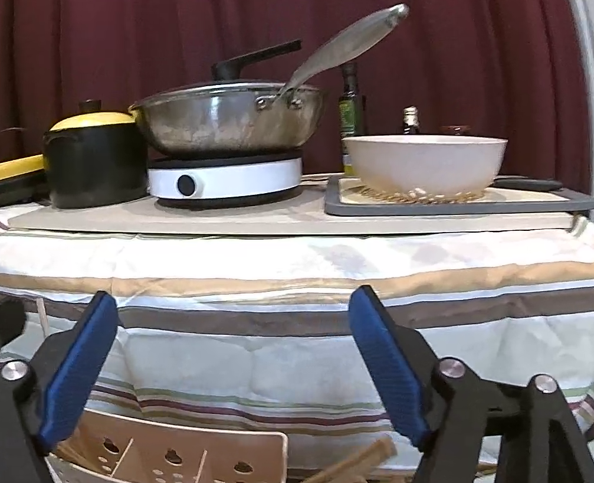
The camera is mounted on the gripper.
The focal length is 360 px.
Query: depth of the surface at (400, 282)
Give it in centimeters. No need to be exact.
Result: 35 cm
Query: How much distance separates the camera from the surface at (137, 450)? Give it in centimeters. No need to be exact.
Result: 25 cm
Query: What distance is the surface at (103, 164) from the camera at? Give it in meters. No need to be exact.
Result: 0.56 m
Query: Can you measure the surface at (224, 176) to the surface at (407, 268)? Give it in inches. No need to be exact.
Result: 10 in
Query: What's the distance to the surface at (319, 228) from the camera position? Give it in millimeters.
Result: 425 mm
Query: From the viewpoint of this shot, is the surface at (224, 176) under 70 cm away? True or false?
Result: true
